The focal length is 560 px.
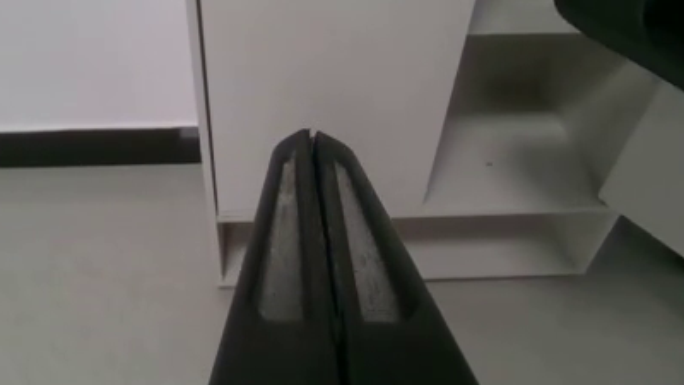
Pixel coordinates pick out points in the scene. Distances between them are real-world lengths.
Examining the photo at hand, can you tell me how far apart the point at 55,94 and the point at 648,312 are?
0.730 meters

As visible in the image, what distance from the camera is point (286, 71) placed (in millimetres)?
419

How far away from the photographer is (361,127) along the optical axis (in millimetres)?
470

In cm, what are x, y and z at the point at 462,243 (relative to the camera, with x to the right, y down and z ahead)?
(13.7, 5.9, 67.3)

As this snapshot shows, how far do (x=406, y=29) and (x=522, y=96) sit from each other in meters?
0.329

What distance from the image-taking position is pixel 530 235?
27.28 inches

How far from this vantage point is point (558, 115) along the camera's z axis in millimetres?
675

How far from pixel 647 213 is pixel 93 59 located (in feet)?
1.978

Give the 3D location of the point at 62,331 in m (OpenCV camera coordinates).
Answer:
(-0.290, 0.144, 0.541)

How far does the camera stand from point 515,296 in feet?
2.146

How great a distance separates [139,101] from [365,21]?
1.219 feet

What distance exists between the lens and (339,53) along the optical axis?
1.373 ft

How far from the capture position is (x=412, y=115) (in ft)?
1.548

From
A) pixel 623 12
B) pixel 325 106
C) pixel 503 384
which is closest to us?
pixel 623 12

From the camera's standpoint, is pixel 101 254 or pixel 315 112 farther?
pixel 101 254

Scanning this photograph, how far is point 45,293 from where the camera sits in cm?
56.7

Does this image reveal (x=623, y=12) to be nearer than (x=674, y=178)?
Yes

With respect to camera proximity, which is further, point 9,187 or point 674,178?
point 9,187

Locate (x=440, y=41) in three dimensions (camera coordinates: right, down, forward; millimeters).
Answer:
(72, -114, 427)

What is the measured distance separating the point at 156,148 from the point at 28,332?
27.2 centimetres

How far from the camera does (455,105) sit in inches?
26.66

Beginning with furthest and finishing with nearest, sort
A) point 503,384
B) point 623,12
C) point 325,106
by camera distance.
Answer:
1. point 503,384
2. point 325,106
3. point 623,12

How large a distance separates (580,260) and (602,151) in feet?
0.461
